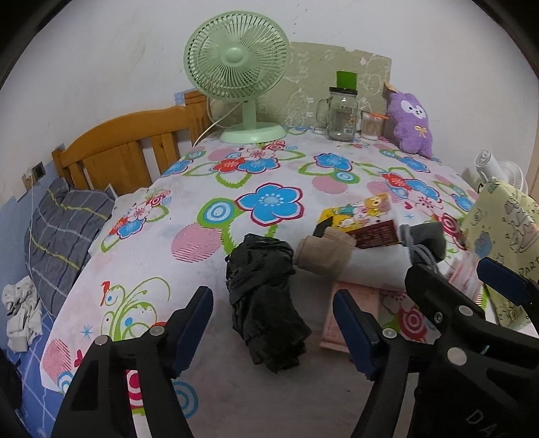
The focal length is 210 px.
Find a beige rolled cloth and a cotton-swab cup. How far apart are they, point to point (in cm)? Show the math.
Beige rolled cloth: at (323, 255), depth ≈ 14.8 cm
Cotton-swab cup: at (370, 124), depth ≈ 47.8 cm
Difference across the image ≈ 40.9 cm
Depth difference = 47.8 − 14.8 = 33.0 cm
Total distance = √(difference across the image² + depth difference²) = √(40.9² + 33.0²) = 52.6 cm
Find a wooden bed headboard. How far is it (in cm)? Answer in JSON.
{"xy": [128, 151], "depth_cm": 60.9}
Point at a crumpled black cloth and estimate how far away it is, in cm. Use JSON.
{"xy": [265, 303], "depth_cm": 12.0}
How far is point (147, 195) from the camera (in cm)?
28.8
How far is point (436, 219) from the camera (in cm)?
22.7
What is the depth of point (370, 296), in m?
0.14
